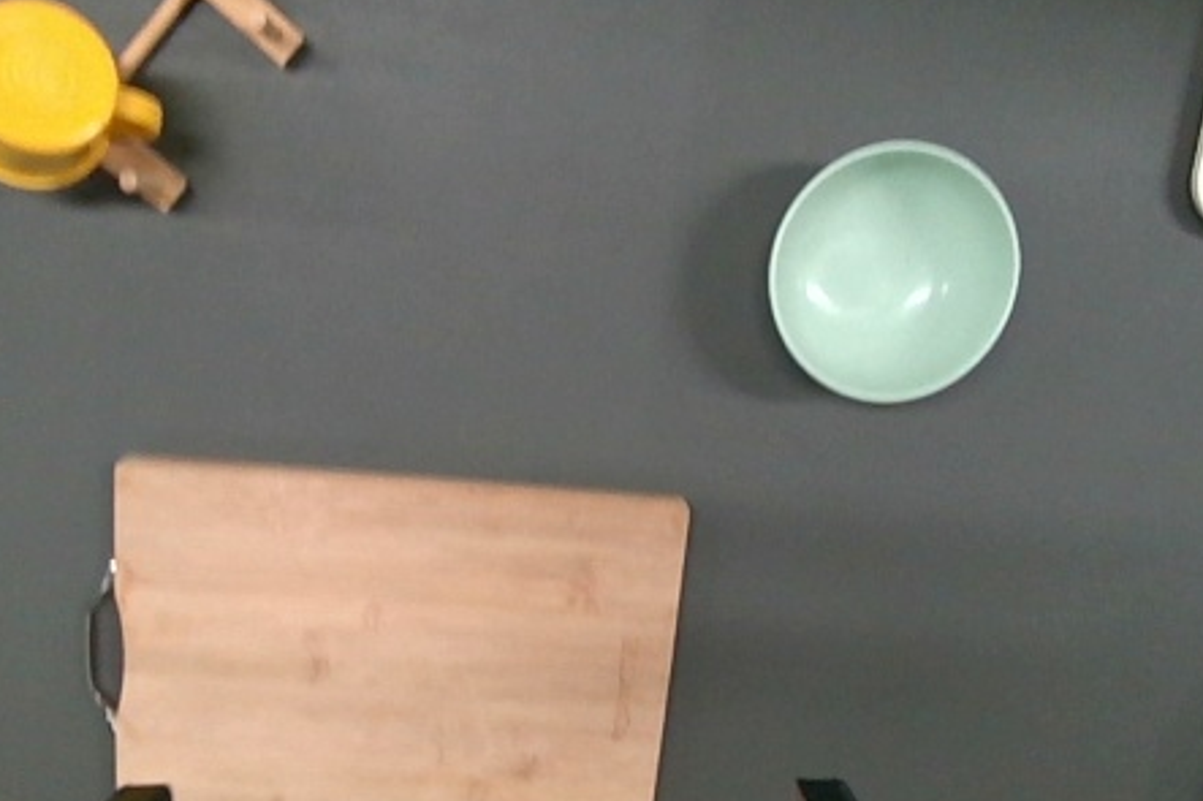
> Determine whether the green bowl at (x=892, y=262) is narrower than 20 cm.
yes
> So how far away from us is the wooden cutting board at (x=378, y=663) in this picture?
The wooden cutting board at (x=378, y=663) sits about 25 in away.
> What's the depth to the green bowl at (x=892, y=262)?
Depth: 23 in.
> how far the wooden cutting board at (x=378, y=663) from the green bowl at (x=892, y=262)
15 in or so.
